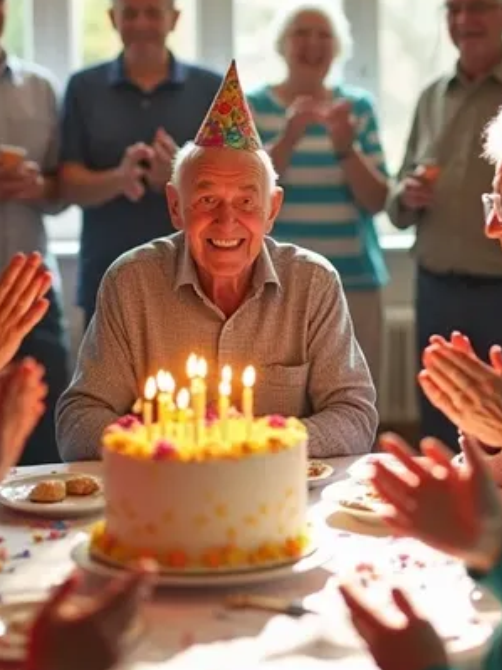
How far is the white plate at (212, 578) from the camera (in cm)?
199.4
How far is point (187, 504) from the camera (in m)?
2.00
